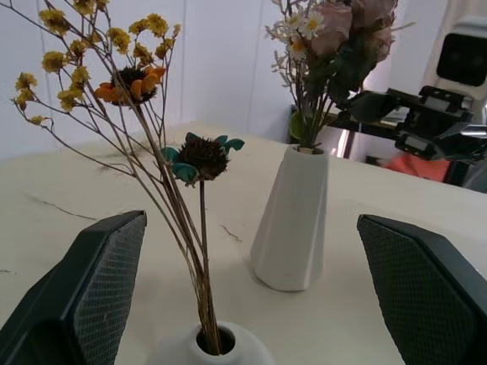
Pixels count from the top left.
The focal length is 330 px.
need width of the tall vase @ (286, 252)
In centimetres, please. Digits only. 5.9
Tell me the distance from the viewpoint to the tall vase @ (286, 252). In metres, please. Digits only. 0.317
